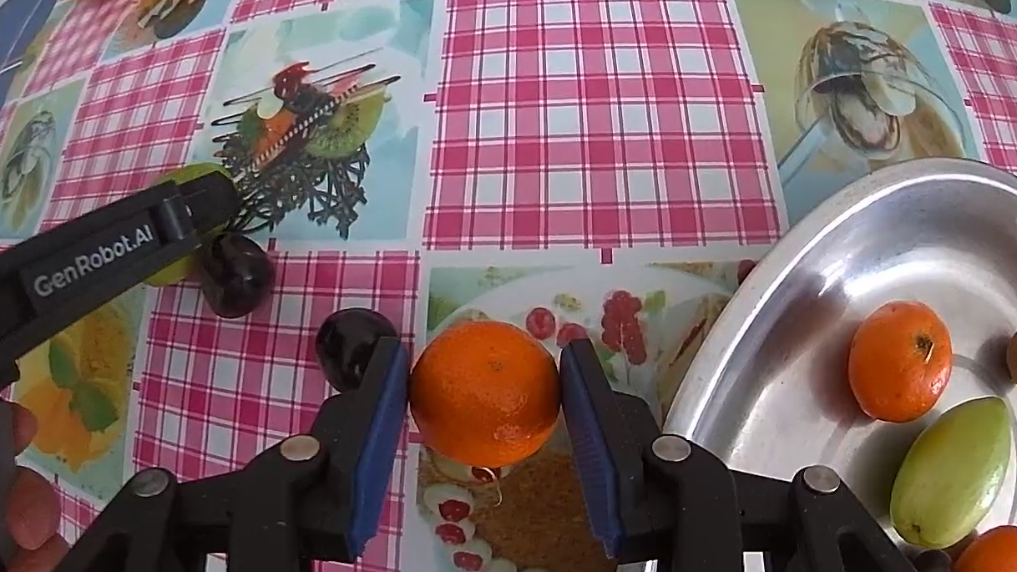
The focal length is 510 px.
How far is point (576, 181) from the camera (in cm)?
17.5
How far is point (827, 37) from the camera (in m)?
0.175
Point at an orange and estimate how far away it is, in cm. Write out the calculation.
Position in the image: (487, 392)
Edges: (415, 362), (555, 427)
Size in pixels = √((555 − 415)² + (427 − 362)²) = 154 px
True size ≈ 3.7 cm
Distance = focal length × true size ÷ size in pixels = 510 × 3.7 ÷ 154 = 12.3 cm
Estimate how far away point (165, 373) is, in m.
0.176
